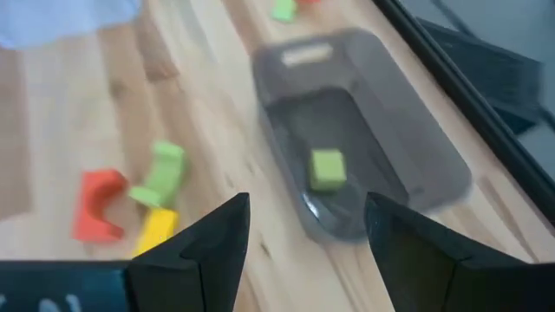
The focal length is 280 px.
Where should a robot be, right or left of the red block near (102,182), to pull it away from the side edge of the picture it's nearest?

right

Would the yellow block near (162,217) be left of centre in a horizontally flipped copy of this image?

no

To slide the green block near (328,176) horizontally in the image until it touches the red block near (102,182), which way does the green block near (328,176) move, right or left?

left

Would the claim 'the green block near (328,176) sits to the left of the yellow block near (162,217) from the camera's view' be a mistake?

yes

